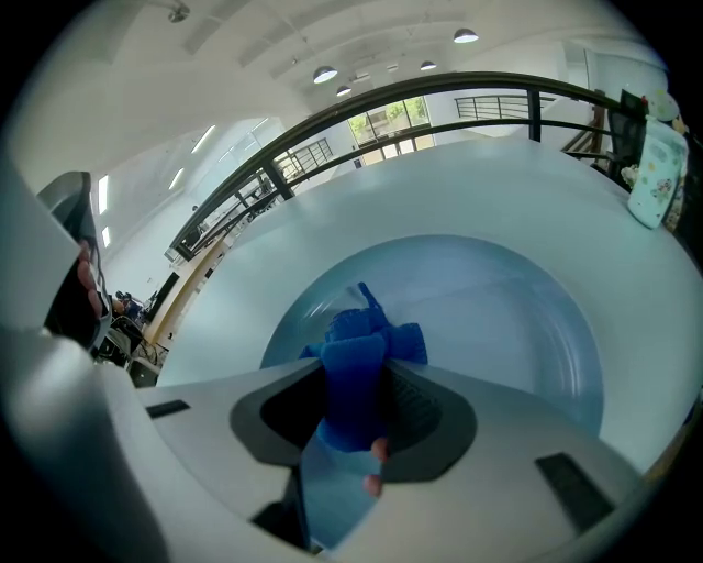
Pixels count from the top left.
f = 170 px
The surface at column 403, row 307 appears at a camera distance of 14.8 centimeters.
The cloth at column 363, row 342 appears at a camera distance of 8.9 centimeters.
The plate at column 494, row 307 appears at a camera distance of 10.7 centimeters.
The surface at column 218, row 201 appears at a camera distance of 86.0 centimeters.
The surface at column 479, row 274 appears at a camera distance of 12.5 centimeters.
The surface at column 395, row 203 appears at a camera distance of 28.1 centimeters.
